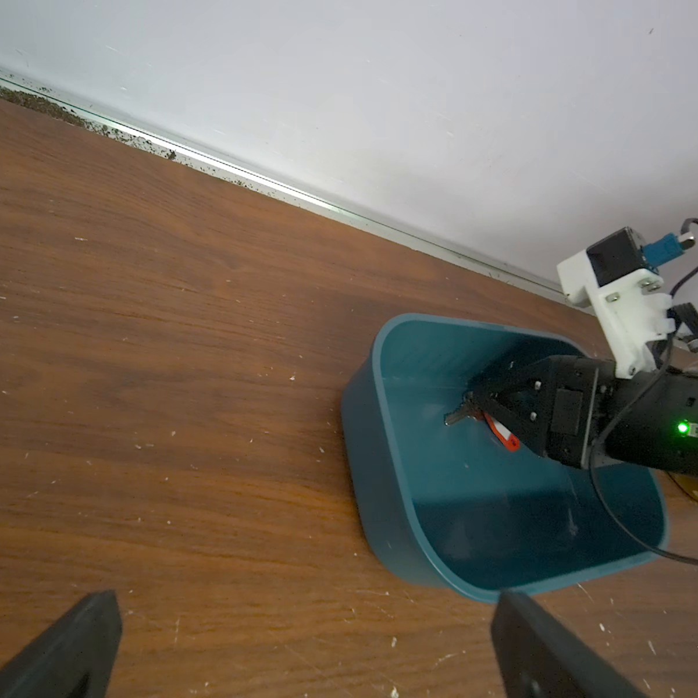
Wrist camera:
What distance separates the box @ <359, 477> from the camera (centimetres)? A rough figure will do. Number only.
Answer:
25
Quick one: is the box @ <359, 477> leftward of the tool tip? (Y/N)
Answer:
N
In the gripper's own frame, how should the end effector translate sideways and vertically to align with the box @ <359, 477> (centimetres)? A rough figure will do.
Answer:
4 right, 8 down
